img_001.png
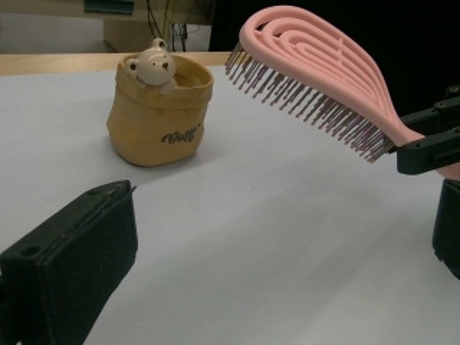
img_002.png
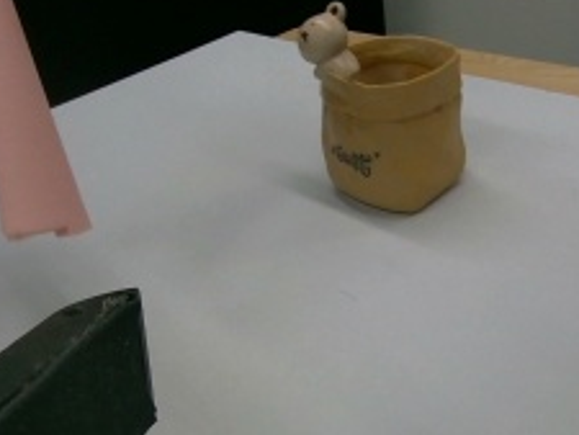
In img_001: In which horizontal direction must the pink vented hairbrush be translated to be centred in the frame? left
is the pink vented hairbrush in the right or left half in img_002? left
